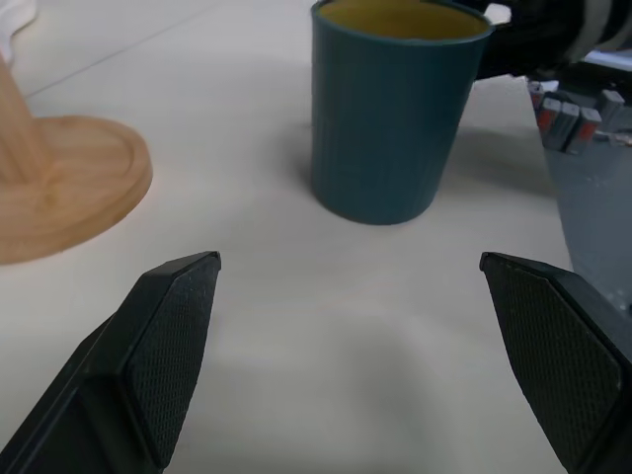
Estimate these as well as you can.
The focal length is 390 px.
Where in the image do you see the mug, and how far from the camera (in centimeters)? (392, 110), 16 cm
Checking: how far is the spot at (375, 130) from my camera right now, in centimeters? 17 cm
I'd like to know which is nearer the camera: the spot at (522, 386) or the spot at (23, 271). the spot at (522, 386)
